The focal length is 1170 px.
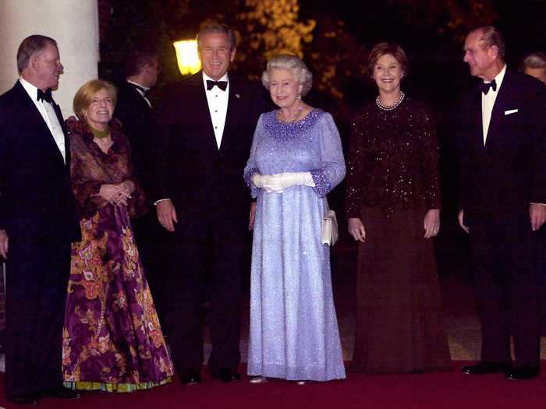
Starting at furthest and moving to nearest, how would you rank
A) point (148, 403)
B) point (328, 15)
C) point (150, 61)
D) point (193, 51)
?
point (328, 15) → point (193, 51) → point (150, 61) → point (148, 403)

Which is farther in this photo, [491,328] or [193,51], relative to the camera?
[193,51]

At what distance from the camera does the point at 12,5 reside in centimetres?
789

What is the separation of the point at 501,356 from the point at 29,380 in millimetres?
2667

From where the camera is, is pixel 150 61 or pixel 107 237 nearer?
pixel 107 237

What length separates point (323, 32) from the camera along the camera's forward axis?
24.9 m

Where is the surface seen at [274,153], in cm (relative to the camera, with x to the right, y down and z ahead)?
(1, -29, 662)

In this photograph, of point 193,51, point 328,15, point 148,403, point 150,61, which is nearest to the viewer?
point 148,403

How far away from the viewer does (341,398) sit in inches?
243

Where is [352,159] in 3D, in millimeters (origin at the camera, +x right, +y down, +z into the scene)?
(463, -264, 6855)

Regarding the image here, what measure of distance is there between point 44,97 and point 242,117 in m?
1.18

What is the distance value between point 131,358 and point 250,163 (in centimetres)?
130

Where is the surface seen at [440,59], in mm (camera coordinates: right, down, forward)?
(4341, -3764, 30438)

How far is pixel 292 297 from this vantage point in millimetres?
6621

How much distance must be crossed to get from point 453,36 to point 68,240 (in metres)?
21.2

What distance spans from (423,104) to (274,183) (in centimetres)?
103

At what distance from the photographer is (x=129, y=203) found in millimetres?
6676

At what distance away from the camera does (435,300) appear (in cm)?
690

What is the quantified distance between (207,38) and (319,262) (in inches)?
56.0

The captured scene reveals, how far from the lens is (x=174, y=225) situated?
678 cm

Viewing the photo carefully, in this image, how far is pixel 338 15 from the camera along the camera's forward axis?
88.9ft

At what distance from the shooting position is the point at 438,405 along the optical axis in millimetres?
5926
